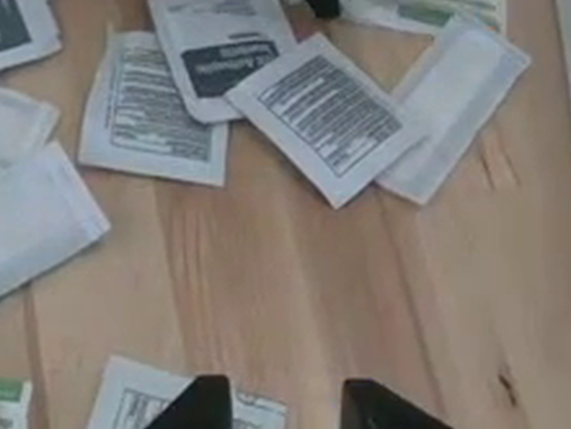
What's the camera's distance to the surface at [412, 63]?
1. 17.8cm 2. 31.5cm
2.
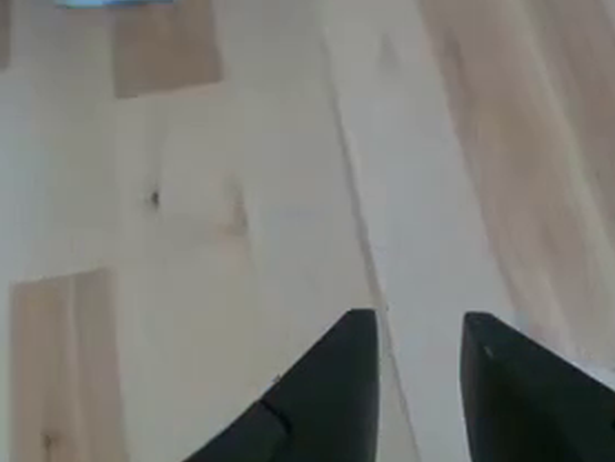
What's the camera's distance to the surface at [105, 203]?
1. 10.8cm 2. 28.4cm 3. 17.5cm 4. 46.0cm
2.
